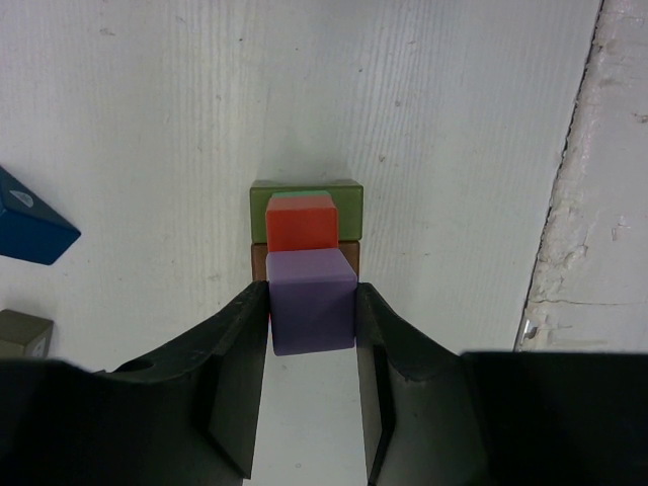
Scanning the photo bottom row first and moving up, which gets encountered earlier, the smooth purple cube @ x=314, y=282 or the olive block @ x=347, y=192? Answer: The smooth purple cube
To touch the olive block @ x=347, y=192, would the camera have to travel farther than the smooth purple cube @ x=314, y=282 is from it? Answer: Yes
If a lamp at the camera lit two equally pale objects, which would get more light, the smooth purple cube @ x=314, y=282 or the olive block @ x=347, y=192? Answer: The smooth purple cube
